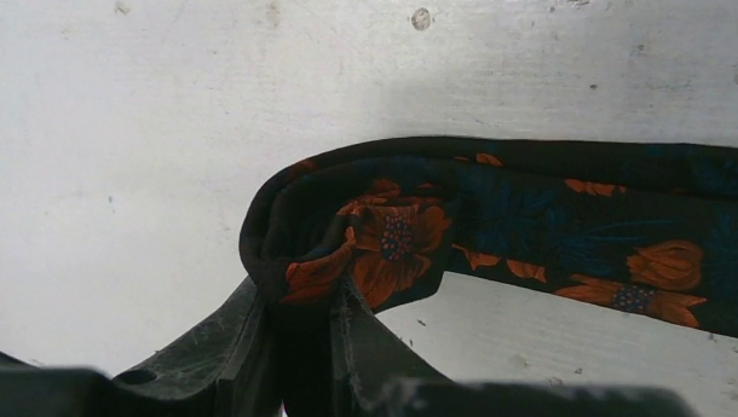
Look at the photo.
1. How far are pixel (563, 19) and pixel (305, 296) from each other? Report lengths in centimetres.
Roughly 12 centimetres.
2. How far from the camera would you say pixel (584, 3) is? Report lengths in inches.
Roughly 6 inches.
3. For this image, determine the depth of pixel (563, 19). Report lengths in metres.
Roughly 0.16 metres.
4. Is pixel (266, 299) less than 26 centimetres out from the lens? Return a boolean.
True
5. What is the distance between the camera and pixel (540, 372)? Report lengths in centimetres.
Roughly 20 centimetres.
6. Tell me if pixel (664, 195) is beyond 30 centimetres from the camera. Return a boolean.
False
